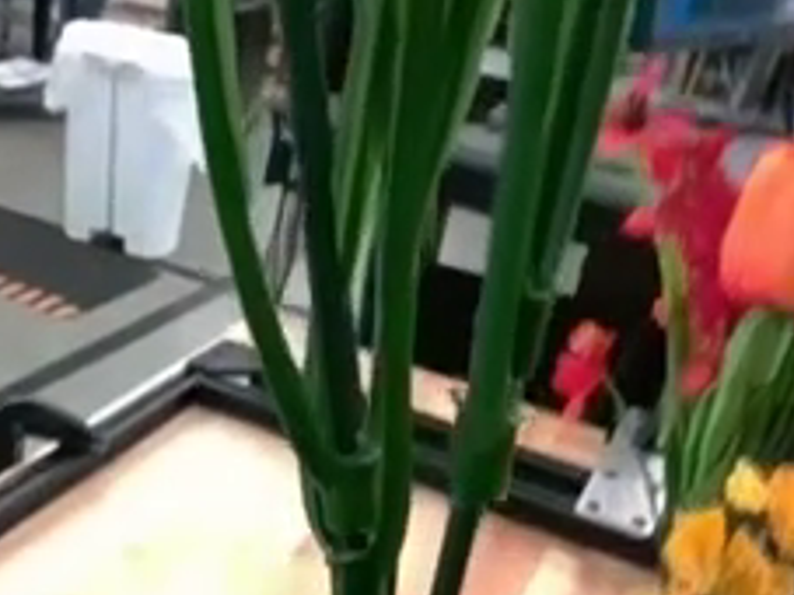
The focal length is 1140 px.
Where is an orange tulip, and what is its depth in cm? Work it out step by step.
Position in the image: (788, 236)
Opposite edges: (787, 145), (787, 309)
Span in the image = 309 - 145 = 164 px
True span ≈ 4.4 cm
Distance from the camera = focal length · true span / span in the image = 1140 · 4.4 / 164 = 30.6 cm
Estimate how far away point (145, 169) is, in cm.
325.0
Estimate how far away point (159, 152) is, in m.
3.205
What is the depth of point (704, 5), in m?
1.032
